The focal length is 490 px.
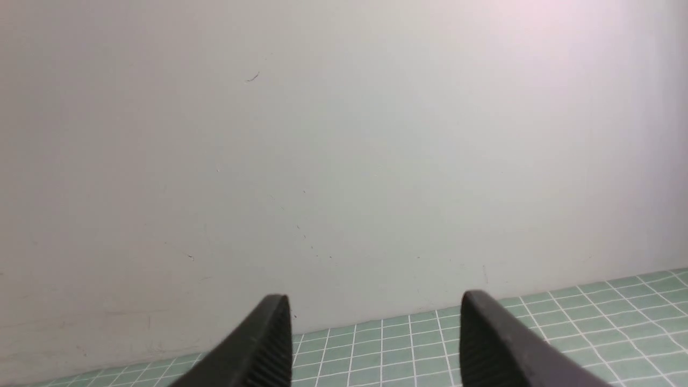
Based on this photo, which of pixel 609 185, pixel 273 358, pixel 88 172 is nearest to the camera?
pixel 273 358

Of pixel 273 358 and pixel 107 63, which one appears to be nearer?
pixel 273 358

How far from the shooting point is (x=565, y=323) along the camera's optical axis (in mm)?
702

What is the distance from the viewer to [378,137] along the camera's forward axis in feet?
2.589

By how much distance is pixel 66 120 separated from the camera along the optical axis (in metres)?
0.821

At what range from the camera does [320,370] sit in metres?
0.729

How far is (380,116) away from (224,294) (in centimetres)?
42.7

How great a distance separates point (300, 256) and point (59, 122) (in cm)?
46.3

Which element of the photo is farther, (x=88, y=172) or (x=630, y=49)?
(x=88, y=172)

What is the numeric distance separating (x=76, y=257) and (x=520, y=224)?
79.0 cm

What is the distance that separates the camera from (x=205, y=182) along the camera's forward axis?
83.5cm

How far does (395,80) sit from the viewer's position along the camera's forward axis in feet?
2.501

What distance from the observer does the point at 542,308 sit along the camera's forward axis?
2.484ft

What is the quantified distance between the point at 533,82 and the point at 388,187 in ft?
0.906

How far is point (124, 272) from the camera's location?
35.19 inches

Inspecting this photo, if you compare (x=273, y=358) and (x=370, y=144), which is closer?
(x=273, y=358)

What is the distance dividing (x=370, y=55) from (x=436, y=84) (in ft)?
0.370

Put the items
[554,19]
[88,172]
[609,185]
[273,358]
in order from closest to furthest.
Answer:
[273,358], [554,19], [609,185], [88,172]

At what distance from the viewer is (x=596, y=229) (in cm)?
80.3

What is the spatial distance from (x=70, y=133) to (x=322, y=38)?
45.7 cm

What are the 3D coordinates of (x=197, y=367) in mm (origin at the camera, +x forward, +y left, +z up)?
(83, 27, -28)

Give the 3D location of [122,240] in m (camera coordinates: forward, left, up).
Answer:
(0.877, 0.416, -0.069)

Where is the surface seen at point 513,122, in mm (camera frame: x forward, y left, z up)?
(765, -249, 125)
